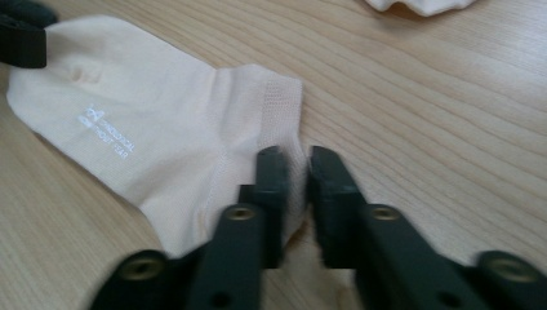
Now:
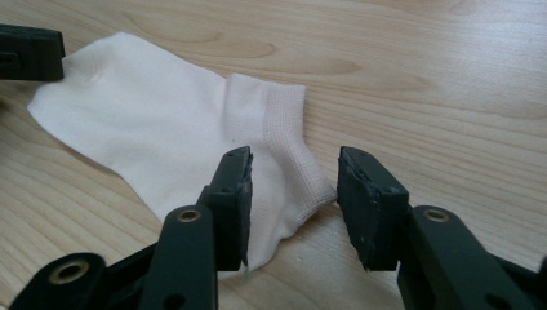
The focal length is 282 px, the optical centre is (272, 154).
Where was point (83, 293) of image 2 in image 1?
on the gripper
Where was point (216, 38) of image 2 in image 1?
out of view
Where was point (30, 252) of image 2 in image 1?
[180, 25]
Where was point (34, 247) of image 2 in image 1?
[183, 22]
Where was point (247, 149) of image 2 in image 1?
on the gripper
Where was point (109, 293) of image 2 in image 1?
on the gripper
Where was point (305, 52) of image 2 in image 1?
out of view
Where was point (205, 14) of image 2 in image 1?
out of view
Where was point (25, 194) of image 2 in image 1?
out of view
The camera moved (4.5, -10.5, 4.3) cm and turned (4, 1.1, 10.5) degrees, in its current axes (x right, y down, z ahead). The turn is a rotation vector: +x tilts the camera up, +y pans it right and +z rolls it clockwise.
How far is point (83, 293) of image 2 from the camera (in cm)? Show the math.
In image 1: it moves with the camera, so can't triangulate
Estimated depth ≈ 5.0 cm
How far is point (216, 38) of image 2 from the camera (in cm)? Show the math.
In image 1: out of view, so can't triangulate
Estimated depth ≈ 18.5 cm
